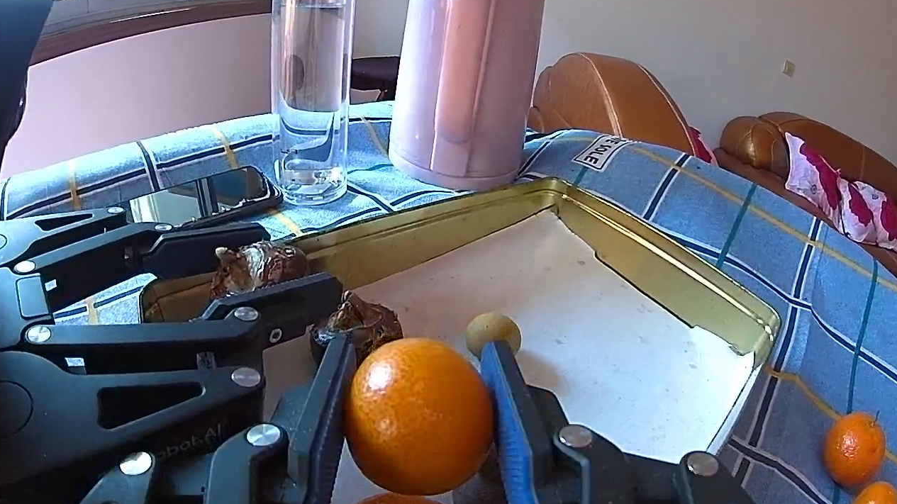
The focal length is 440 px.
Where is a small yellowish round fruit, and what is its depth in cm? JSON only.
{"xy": [490, 326], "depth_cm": 20.5}
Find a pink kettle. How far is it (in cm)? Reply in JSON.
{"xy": [471, 41], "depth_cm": 28.3}
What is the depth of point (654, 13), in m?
1.906
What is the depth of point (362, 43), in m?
2.340
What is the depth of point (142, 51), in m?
1.091
